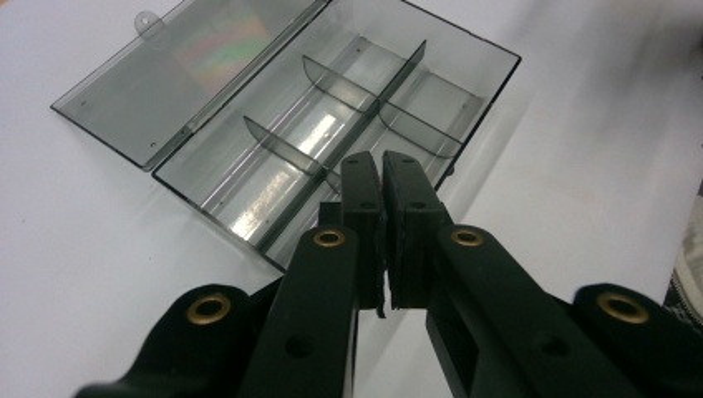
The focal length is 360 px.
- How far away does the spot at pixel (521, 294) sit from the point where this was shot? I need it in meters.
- 0.061 m from the camera.
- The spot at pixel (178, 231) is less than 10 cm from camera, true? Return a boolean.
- false
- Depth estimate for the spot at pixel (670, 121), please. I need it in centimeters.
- Depth: 24.9 cm.
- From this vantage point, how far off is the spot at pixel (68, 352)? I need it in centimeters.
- Looks like 18.7 cm.
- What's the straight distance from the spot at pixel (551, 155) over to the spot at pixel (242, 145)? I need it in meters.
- About 0.205 m.
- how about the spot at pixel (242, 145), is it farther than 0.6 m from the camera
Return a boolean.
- false
